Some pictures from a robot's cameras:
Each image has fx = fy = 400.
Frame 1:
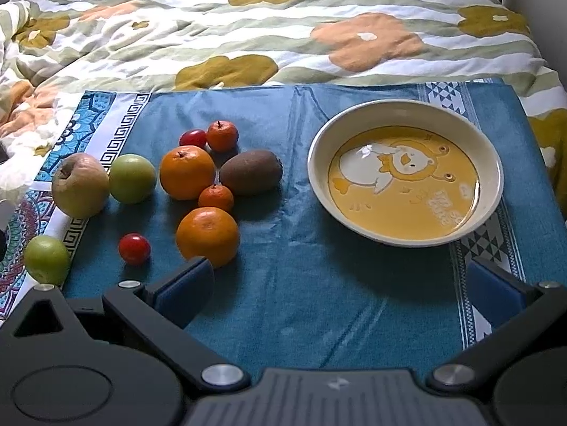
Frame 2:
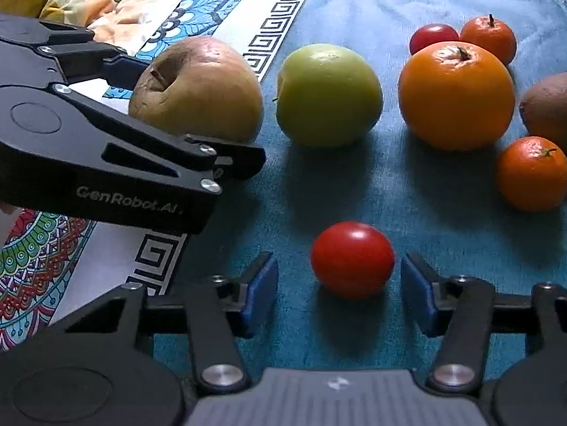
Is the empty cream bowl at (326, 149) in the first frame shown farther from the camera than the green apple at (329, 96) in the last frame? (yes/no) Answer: yes
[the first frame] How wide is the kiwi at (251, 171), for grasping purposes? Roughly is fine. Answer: 5 cm
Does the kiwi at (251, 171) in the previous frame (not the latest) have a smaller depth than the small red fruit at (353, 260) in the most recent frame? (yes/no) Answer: no
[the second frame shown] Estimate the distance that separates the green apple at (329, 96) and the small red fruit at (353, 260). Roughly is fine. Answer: 8 cm
